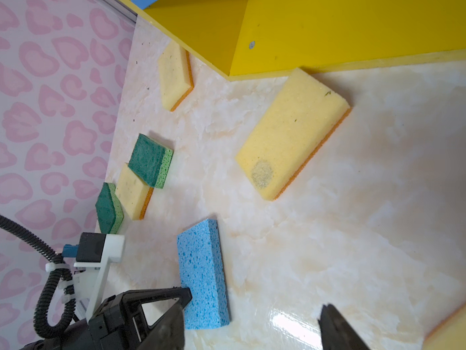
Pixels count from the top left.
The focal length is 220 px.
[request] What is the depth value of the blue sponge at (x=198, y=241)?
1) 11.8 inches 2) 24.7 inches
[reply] 1
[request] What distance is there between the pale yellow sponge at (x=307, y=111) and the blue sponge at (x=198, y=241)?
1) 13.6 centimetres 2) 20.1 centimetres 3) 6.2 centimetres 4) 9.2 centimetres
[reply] 2
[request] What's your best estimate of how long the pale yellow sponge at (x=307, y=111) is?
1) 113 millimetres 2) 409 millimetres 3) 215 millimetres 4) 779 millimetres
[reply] 1
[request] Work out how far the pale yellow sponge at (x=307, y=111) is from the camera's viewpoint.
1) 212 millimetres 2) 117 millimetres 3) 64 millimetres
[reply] 1
